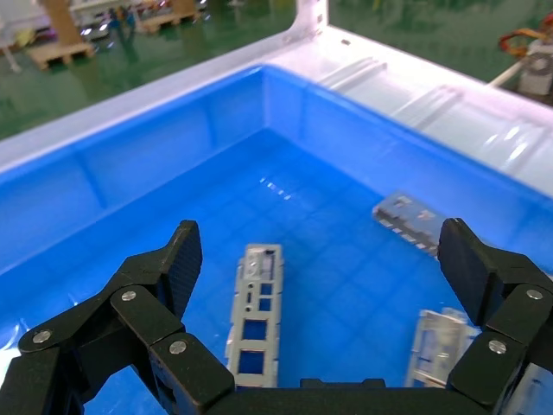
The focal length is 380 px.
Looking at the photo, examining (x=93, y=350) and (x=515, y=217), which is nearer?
(x=93, y=350)

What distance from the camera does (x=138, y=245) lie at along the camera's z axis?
32.7cm

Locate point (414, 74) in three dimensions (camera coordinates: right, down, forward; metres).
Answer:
(0.196, -0.189, 0.524)

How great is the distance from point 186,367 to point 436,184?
28.1cm

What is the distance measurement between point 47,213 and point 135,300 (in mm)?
256

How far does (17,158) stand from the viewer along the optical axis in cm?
39.3

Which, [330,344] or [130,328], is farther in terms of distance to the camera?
[330,344]

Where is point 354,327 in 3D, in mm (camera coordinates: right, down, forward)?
(56, 86, 265)

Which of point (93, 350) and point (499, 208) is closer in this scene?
point (93, 350)

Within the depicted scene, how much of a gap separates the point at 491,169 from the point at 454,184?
1.17 inches

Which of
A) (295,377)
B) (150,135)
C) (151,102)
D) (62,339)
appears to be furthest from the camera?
(151,102)

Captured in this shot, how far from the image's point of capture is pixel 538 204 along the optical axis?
252mm

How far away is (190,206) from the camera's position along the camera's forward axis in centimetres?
35.8

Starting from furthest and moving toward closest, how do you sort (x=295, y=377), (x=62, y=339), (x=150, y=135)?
(x=150, y=135) → (x=295, y=377) → (x=62, y=339)

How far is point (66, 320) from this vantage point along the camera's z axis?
100mm

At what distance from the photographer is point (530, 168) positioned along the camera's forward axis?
1.260 feet

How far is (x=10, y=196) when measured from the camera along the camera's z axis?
0.944 feet

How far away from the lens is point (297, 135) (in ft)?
1.339

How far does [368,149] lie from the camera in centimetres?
34.7

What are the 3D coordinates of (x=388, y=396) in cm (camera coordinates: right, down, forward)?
(2.1, 3.6, 7.0)

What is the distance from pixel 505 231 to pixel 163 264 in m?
0.264

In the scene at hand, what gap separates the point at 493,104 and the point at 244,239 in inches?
14.51

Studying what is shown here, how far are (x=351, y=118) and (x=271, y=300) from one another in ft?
0.605
